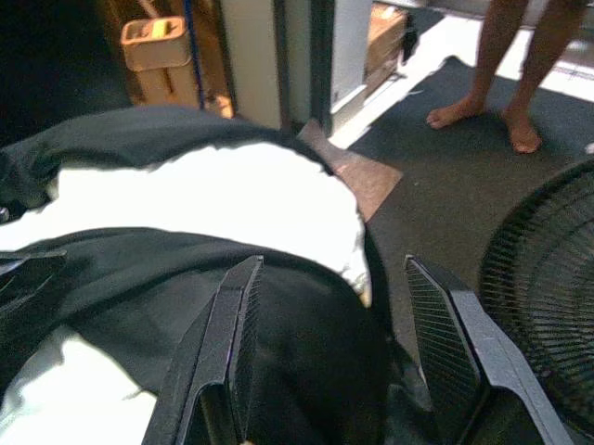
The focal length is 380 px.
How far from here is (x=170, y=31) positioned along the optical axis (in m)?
1.050

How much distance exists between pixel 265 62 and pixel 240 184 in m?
0.807

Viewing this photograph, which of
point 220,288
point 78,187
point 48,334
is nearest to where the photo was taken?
point 220,288

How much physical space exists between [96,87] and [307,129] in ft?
2.445

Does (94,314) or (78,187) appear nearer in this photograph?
(94,314)

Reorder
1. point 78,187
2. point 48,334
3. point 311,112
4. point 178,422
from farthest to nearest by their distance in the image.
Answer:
1. point 311,112
2. point 78,187
3. point 48,334
4. point 178,422

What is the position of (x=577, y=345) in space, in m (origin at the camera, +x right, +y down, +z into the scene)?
(0.274, 0.126, 0.364)

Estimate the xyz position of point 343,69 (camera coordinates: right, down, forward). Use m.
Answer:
(0.125, -0.419, 1.047)

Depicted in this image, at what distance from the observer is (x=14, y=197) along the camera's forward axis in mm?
258

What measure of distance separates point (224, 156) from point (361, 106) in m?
1.028

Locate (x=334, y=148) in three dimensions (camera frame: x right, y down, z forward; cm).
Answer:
(10.2, -20.1, 108.0)

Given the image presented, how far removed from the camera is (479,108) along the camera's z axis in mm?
1123

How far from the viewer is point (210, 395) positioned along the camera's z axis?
2.62 inches

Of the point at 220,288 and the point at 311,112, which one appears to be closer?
the point at 220,288

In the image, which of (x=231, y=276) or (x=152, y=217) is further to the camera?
(x=152, y=217)

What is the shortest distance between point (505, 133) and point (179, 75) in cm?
98.1

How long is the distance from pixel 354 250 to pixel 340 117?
92.7cm

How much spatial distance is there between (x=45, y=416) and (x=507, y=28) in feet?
3.921

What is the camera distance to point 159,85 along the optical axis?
110.3 cm

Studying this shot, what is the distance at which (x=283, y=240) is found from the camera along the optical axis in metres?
0.225

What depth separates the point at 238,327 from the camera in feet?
0.255

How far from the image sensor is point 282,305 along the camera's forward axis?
199 millimetres

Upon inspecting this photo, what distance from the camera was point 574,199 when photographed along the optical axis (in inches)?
13.07
